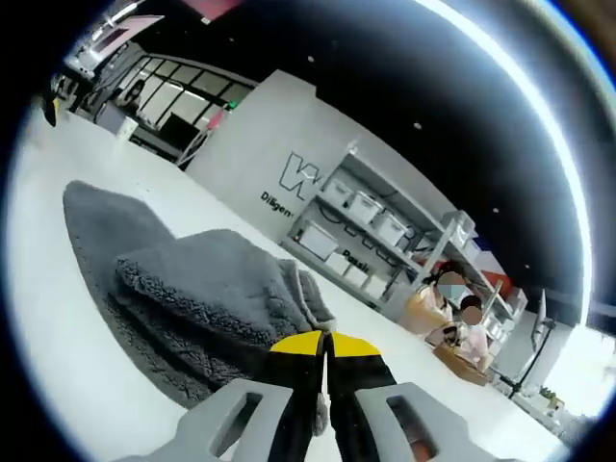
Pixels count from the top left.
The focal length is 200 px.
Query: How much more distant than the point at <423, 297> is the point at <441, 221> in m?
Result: 1.41
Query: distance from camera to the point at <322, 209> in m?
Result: 2.59
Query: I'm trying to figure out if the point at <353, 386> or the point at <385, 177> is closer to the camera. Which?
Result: point at <353, 386>
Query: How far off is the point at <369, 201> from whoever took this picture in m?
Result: 1.98
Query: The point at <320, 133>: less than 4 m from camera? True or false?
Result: true
